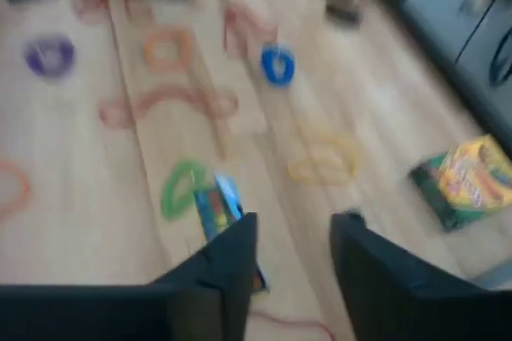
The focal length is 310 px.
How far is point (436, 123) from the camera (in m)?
0.371
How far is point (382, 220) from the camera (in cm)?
30.4
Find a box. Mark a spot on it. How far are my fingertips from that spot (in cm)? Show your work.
Where the fingertips would meet: at (301, 225), depth ≈ 10.9 cm
Box: at (469, 181), depth ≈ 30.4 cm
Forward = object depth - fingertip depth = 30.4 - 10.9 = 19.5 cm
Right of the fingertips ≈ 18.7 cm
Down from the fingertips ≈ -1.1 cm
Distance = sqrt(forward^2 + right^2 + down^2) = sqrt(19.5^2 + 18.7^2 + (-1.1)^2) = 27.0 cm
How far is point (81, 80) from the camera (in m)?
0.334
